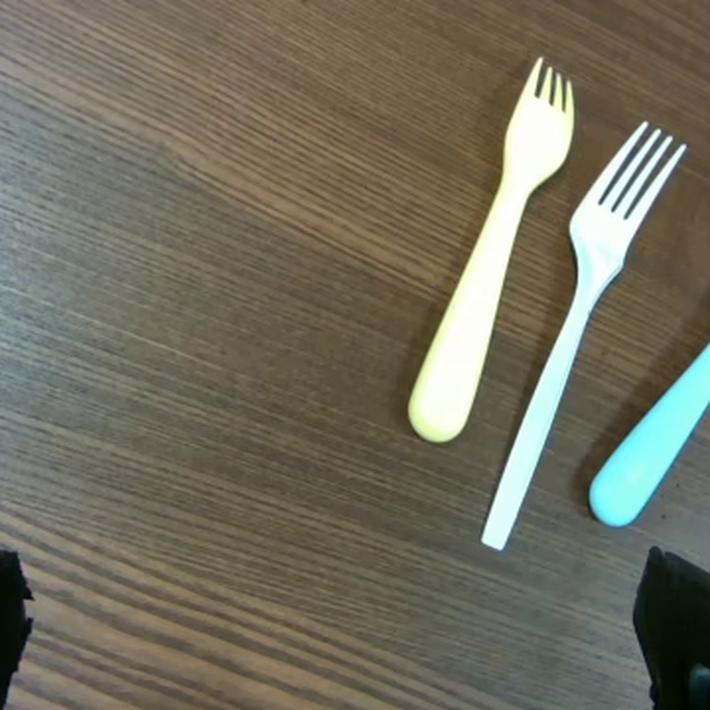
Q1. When the yellow fork at 488,257 and the blue fork at 709,375 are slid together sideways, which edge of the yellow fork at 488,257 makes contact, right or left?
A1. Right

Q2. If the robot finishes with the blue fork at 709,375 and moves on to the yellow fork at 488,257, is its sideways motion in the image to the left or right?
A2. Left

